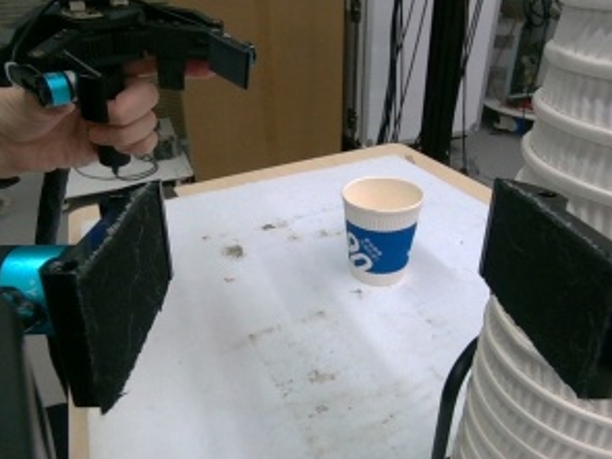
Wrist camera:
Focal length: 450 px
depth at the point at (357, 140):
8 ft.
nearest to cam (the point at (355, 439)|the point at (380, 69)):
The point at (355, 439).
more distant: the point at (486, 175) or the point at (17, 131):
The point at (486, 175).
straight-line distance the point at (343, 117) to the point at (486, 175):
3 ft.
farther object (the point at (40, 308) | the point at (343, 117)):
The point at (343, 117).
3D distance between the point at (40, 308) and the point at (380, 69):
7 ft.
distance the point at (357, 140) to the point at (17, 131):
7 ft.
